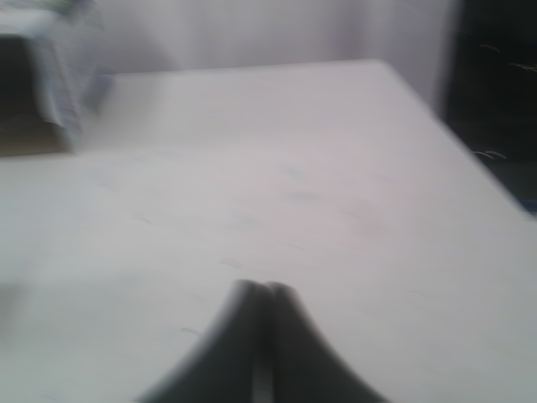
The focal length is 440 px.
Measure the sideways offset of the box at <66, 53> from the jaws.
0.192 m left
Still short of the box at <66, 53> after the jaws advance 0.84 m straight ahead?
No
